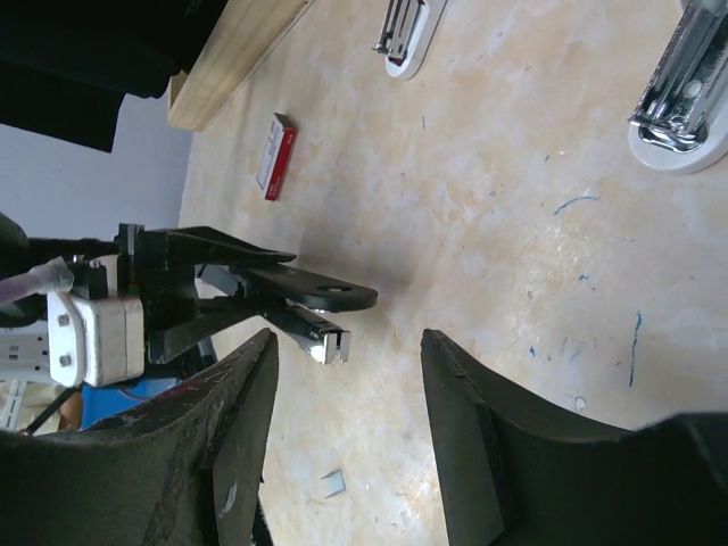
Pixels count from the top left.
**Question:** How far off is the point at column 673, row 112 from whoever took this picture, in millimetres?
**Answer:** The depth is 126 millimetres.

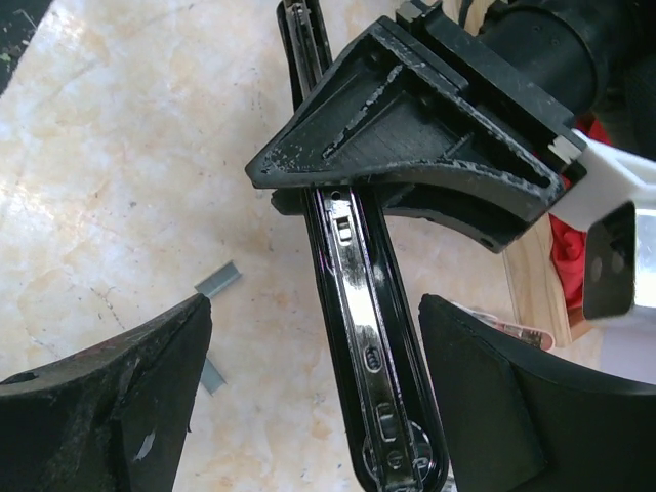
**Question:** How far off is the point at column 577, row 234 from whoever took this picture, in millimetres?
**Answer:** The depth is 392 millimetres.

